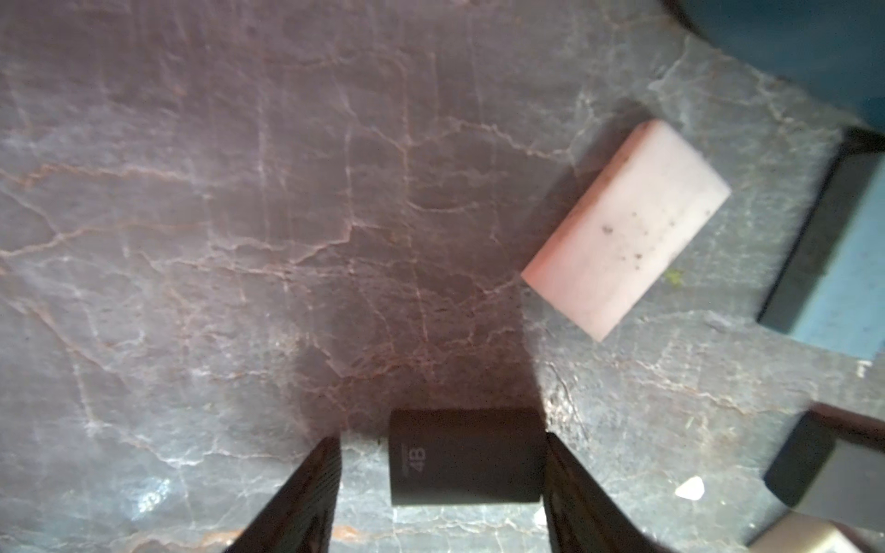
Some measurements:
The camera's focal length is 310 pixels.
Q: Would the test x < width / 2 evaluate to true for the pink eraser at (659, 192)?
A: no
Q: If the dark grey eraser at (471, 455) were nudged slightly to the right from the camera's view, would the dark grey eraser at (471, 455) and the pink eraser at (659, 192) end up further apart or closer together?
A: closer together
